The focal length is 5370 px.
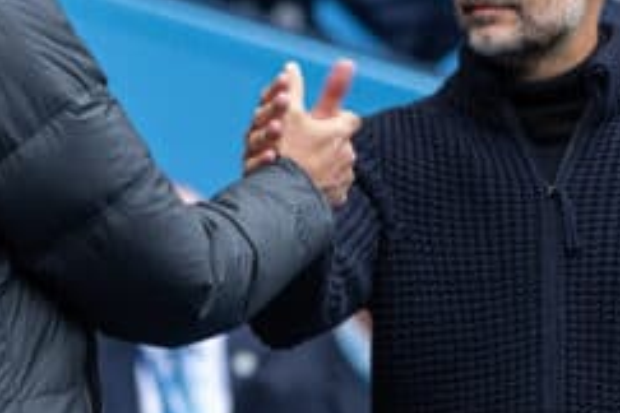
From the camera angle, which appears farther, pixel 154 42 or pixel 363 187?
pixel 154 42

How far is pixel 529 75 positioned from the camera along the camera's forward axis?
820 cm

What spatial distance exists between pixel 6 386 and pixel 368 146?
6.09ft

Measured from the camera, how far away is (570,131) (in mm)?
8159

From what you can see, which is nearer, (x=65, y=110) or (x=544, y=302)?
(x=65, y=110)

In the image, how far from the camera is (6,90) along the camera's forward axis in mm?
6503

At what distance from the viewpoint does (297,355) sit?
1244 centimetres

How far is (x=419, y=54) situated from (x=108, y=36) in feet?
4.18

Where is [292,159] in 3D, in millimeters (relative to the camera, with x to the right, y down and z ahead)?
(-25, -66, 7469)

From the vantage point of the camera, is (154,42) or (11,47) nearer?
(11,47)

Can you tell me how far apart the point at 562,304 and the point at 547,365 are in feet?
0.36

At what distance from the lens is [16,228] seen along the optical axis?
21.5 ft

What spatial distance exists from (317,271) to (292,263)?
58 cm

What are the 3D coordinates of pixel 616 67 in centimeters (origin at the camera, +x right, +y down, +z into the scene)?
(46, -21, 810)

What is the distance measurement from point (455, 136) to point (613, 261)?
42 cm

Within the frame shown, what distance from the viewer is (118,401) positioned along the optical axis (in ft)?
41.9

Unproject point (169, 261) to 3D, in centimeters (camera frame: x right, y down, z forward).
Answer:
(-17, 7, 661)

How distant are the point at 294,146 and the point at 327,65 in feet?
25.3

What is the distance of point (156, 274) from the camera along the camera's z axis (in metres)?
6.60

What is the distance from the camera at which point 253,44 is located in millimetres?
15299

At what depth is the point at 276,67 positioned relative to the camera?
15.3 m

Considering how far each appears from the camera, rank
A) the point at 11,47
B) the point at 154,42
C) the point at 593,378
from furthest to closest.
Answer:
1. the point at 154,42
2. the point at 593,378
3. the point at 11,47

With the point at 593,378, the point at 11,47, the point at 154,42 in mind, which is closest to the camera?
the point at 11,47
